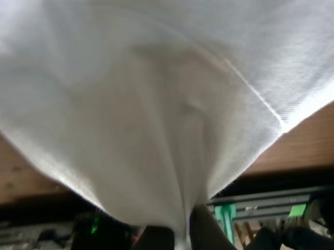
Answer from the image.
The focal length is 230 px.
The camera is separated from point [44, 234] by 3.1 in.
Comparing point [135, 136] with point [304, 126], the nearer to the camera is point [135, 136].
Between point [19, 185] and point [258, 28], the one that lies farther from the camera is point [19, 185].
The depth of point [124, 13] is 5.2 in.
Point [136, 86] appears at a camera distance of 5.9 in.
